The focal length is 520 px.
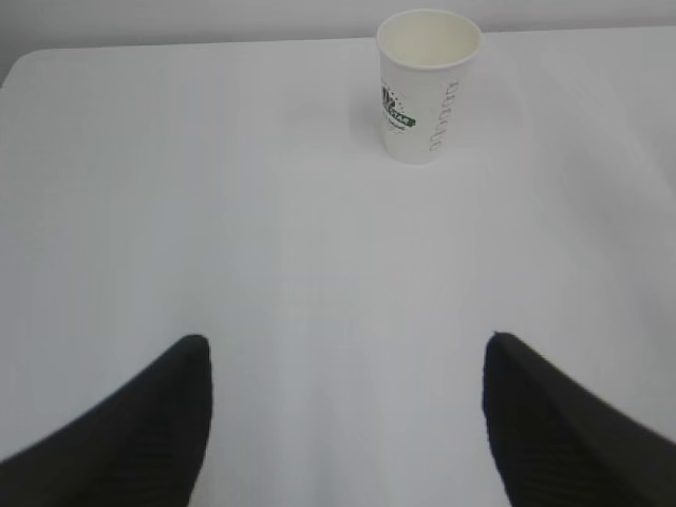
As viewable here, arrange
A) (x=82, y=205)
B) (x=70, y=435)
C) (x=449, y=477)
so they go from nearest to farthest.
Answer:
(x=70, y=435), (x=449, y=477), (x=82, y=205)

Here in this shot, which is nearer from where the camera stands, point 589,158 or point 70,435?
point 70,435

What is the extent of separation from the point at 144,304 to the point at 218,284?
57 millimetres

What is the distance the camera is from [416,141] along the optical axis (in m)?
0.472

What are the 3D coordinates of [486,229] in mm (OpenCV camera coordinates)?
(128, -6, 449)

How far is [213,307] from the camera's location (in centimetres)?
40.1

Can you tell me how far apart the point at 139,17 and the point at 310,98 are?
0.239 m

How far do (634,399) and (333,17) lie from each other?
1.680ft

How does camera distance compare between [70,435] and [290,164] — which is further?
[290,164]

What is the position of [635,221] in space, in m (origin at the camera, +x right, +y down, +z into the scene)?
(0.257, -0.013, 0.453)

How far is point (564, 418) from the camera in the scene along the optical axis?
8.1 cm

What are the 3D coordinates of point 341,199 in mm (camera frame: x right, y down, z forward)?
(3, -34, 472)

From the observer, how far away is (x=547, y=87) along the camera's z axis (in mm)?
571

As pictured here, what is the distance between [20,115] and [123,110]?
0.345 feet

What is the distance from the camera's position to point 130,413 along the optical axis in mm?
82

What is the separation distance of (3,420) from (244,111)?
0.347m

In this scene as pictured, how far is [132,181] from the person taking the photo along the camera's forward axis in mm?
486

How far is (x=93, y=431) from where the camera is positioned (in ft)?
0.254

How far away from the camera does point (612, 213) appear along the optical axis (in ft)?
1.504

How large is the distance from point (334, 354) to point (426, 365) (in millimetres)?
66

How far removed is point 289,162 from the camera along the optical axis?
502 millimetres

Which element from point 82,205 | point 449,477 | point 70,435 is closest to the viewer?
point 70,435
